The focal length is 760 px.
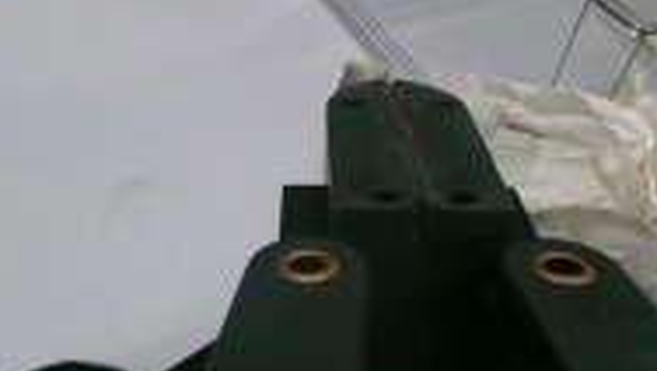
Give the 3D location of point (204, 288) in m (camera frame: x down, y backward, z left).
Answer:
(0.037, -0.282, 0.046)

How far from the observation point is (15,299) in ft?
0.878

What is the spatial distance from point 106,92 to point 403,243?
27.9 cm

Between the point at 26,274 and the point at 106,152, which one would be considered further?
the point at 106,152

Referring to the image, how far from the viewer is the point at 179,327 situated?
27.1cm

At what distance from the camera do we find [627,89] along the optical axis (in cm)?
24.8

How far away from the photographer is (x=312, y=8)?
39.8cm

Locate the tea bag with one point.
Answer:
(365, 78)

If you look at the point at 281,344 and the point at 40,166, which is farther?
the point at 40,166

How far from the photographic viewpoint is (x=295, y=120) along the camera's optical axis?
342mm

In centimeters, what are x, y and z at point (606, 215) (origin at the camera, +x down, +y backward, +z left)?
(0.5, -13.0, -4.7)

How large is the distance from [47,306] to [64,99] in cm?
10.4

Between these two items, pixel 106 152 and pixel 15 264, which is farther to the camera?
pixel 106 152

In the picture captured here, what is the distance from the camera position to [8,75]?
336 millimetres

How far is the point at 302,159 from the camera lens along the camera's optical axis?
32.8 centimetres

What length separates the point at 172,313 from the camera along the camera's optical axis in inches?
10.77

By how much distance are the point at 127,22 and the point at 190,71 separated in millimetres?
48
